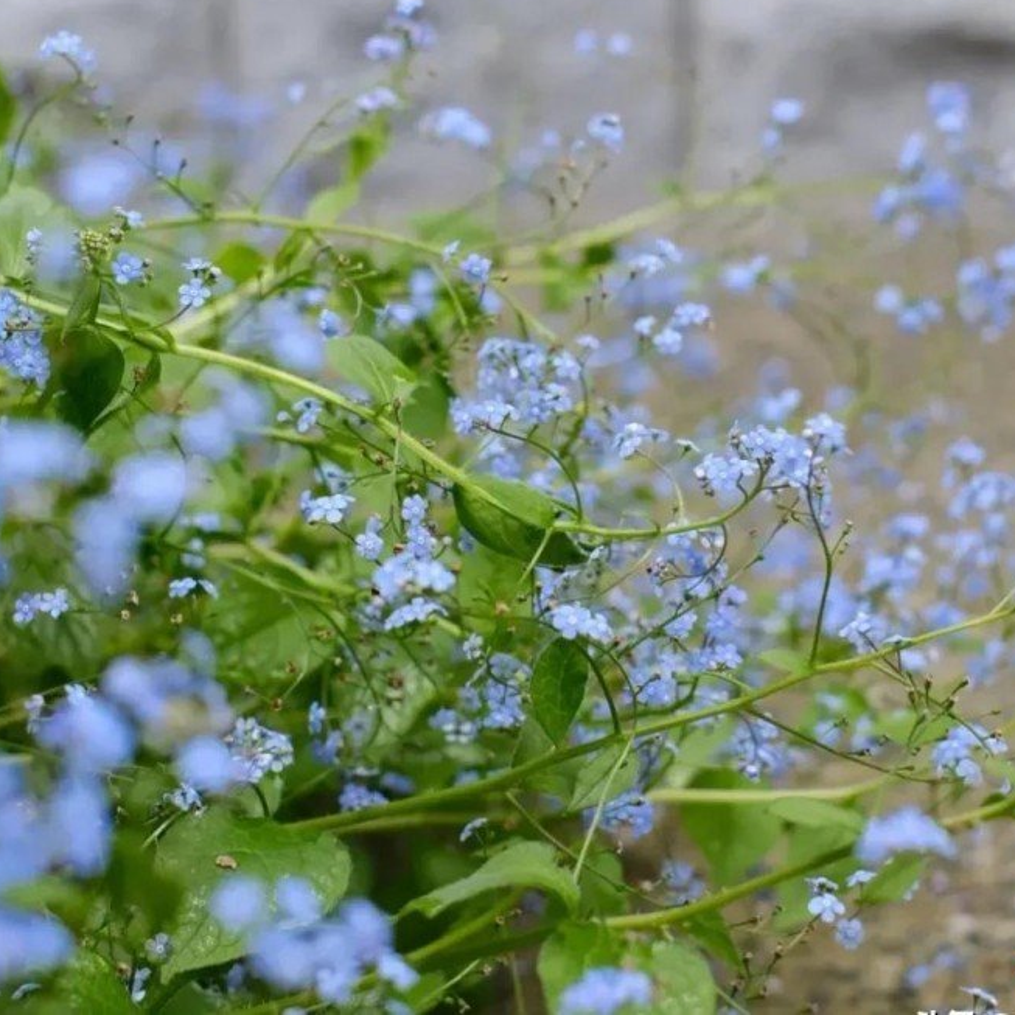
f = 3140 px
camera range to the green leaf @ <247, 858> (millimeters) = 1020
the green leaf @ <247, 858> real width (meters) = 0.046
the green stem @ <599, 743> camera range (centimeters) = 102.0
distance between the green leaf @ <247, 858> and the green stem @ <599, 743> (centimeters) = 12.0
